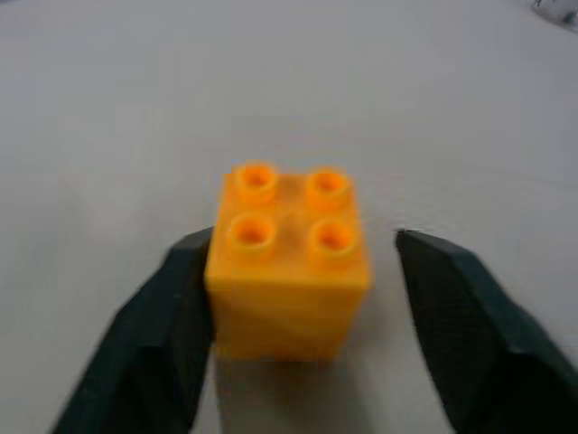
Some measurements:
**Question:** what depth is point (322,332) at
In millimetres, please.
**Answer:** roughly 82 mm

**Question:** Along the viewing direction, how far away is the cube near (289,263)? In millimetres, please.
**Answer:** roughly 72 mm

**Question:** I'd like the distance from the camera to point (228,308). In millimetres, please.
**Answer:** roughly 77 mm

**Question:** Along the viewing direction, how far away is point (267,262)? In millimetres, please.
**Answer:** roughly 72 mm

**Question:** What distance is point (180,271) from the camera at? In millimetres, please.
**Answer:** roughly 71 mm

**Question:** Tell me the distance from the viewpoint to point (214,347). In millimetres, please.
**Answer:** roughly 87 mm

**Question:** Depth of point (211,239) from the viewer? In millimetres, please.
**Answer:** roughly 85 mm

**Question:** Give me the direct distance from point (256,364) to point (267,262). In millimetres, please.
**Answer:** roughly 33 mm

